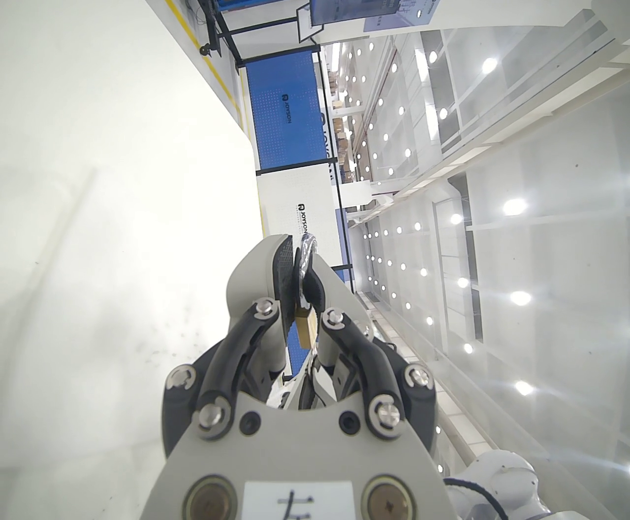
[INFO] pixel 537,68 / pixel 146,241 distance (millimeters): 4788
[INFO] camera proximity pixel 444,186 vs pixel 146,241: pixel 146,241
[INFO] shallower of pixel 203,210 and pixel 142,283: pixel 142,283
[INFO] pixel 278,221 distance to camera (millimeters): 3052
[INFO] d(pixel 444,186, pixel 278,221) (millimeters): 4147
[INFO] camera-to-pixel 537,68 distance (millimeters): 2722
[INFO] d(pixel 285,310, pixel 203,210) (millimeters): 291
